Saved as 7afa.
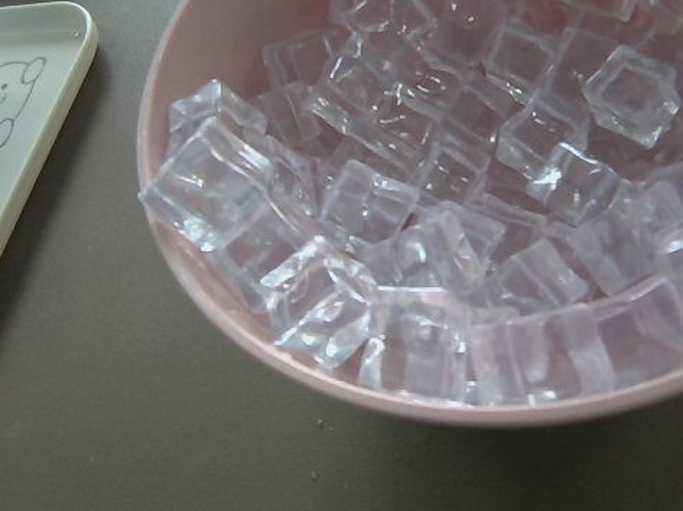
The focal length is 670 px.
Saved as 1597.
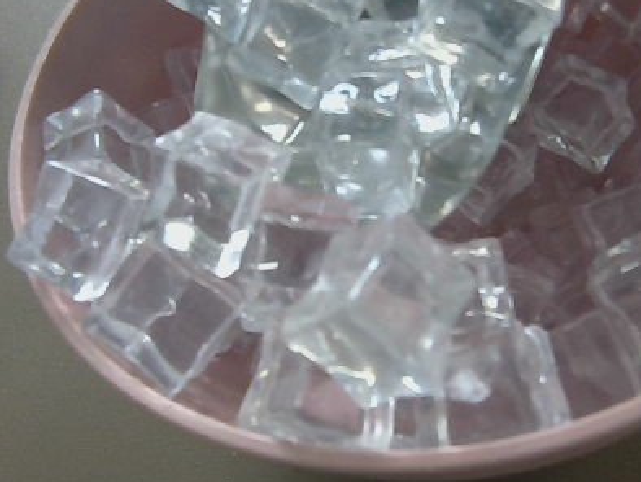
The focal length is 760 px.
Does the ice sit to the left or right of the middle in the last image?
left
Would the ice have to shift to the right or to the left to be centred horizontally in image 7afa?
left
